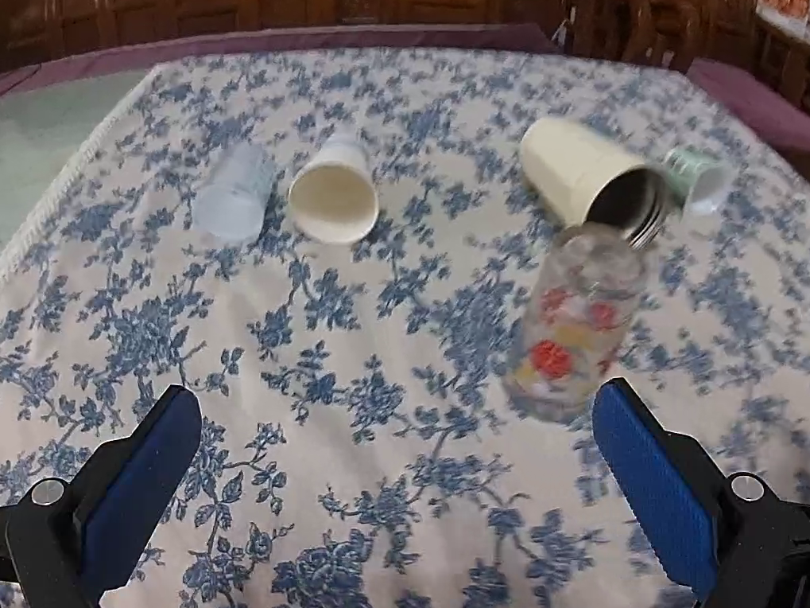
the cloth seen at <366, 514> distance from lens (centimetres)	22.3
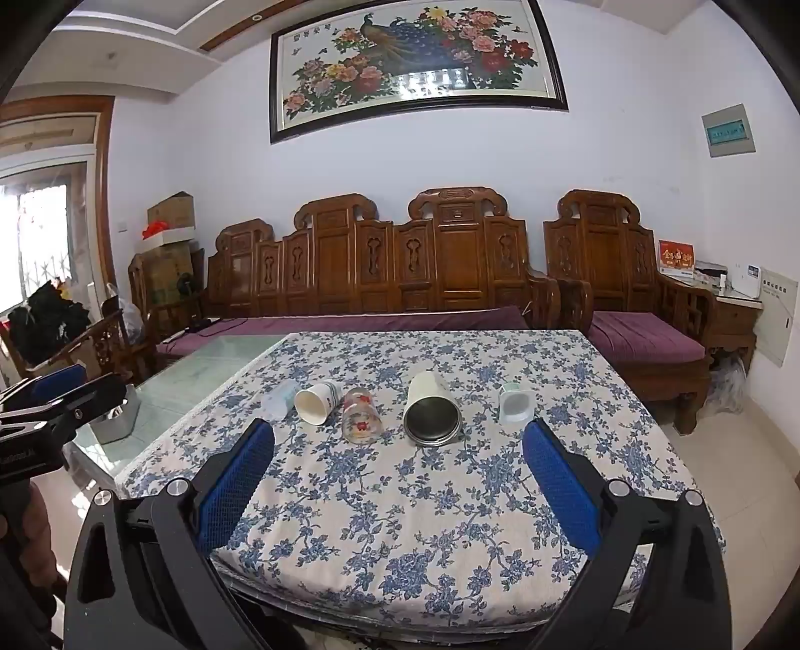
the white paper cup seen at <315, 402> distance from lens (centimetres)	53.6
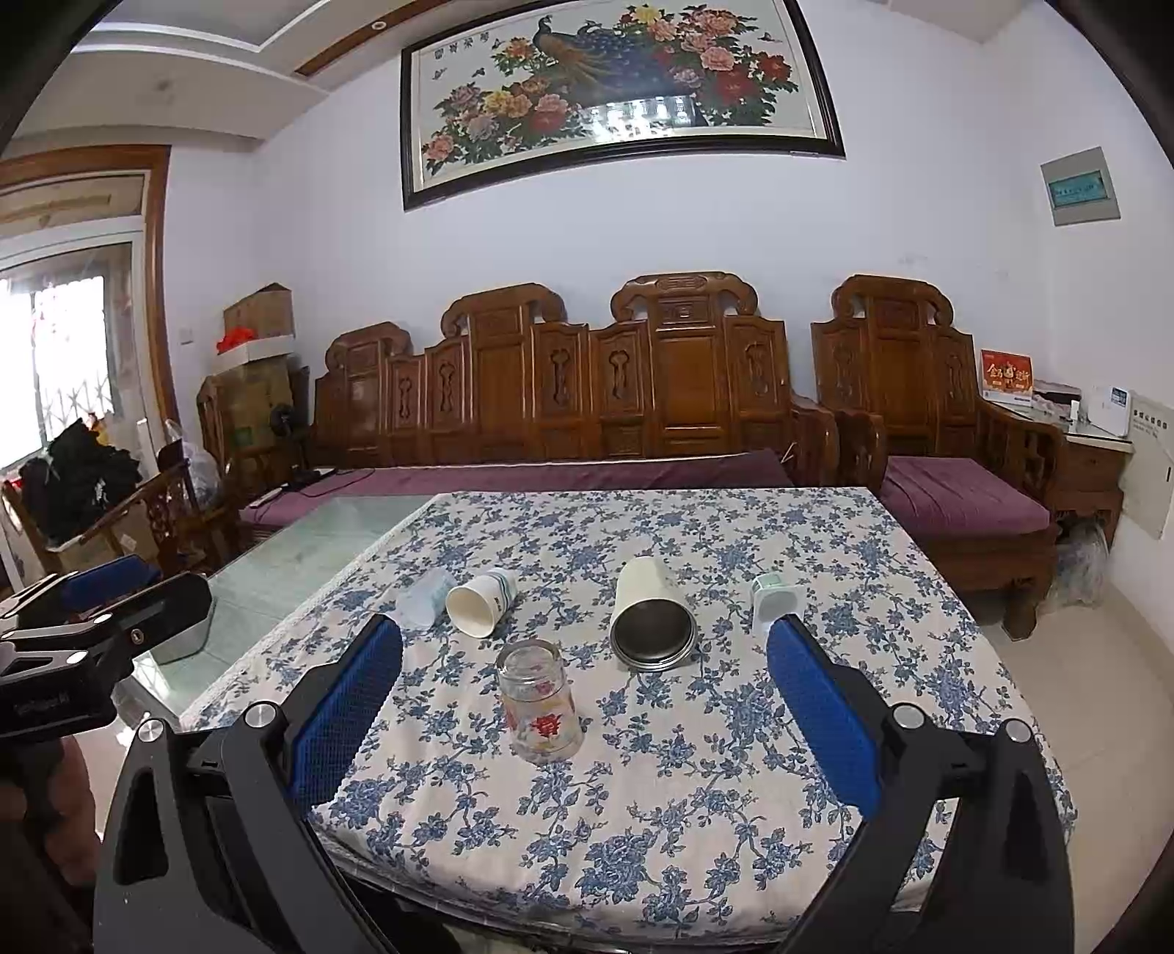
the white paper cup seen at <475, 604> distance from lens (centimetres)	52.6
